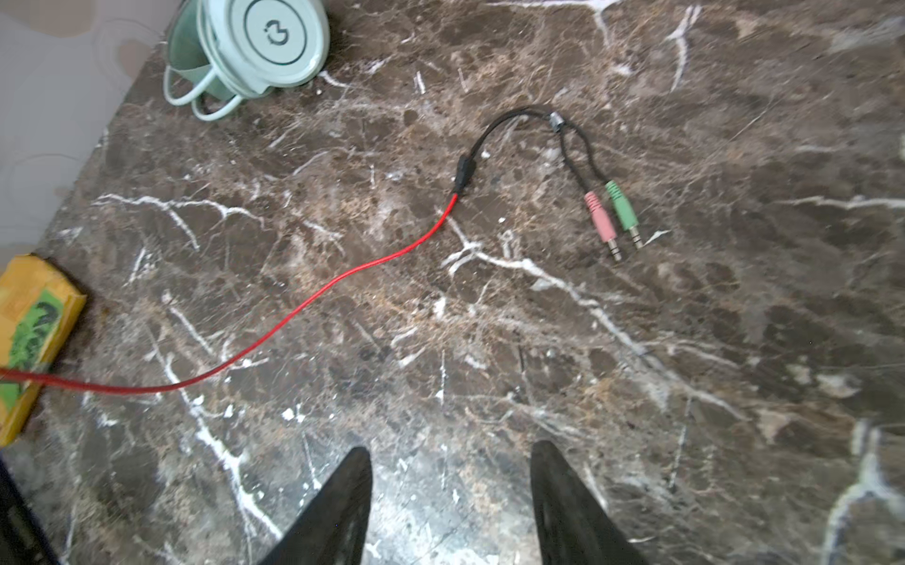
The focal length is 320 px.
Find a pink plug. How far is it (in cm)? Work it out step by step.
Position in the image: (598, 214)
Opposite edges: (588, 191), (619, 260)
Apparent span = √((619 - 588)² + (260 - 191)²) = 76 px
Real span ≈ 4.9 cm
Distance = focal length × real span / apparent span = 320 × 4.9 / 76 = 20.6 cm
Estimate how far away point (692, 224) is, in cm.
20.1
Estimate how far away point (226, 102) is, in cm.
38.3
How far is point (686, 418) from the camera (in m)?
0.18
